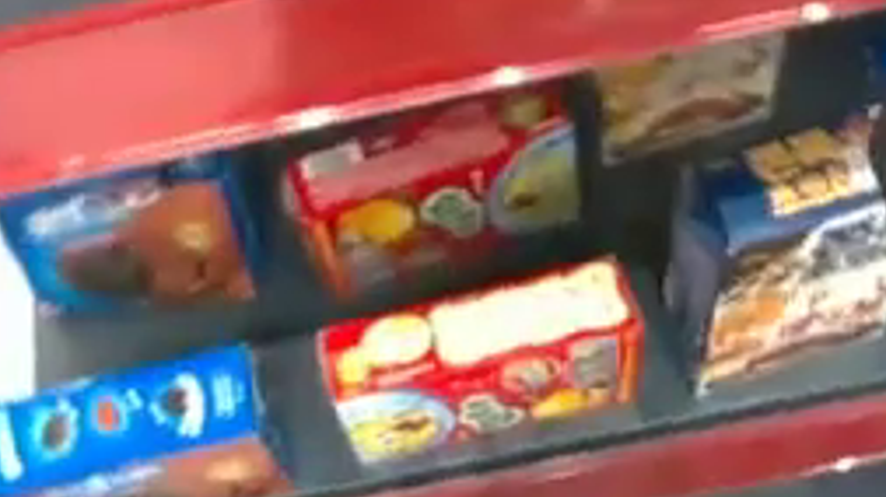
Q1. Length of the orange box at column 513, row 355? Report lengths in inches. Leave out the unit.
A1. 5.9

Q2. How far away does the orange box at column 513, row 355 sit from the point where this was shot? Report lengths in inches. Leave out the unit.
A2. 21.9

